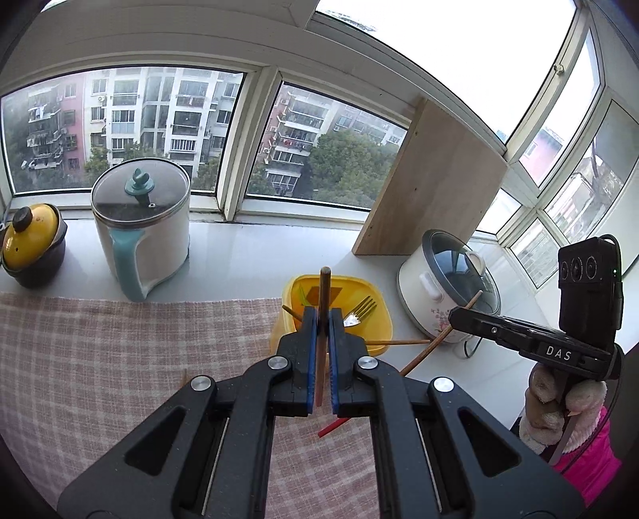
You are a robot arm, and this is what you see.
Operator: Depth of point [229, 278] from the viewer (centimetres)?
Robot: Estimated at 43.0 cm.
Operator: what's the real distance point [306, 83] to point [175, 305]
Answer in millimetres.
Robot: ~440 mm
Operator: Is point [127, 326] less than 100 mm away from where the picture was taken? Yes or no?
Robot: no
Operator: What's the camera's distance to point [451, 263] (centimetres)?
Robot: I'd estimate 49.9 cm.
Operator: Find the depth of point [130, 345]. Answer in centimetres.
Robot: Roughly 26.7 cm from the viewpoint.
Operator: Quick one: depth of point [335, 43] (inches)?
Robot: Maybe 11.4 in.
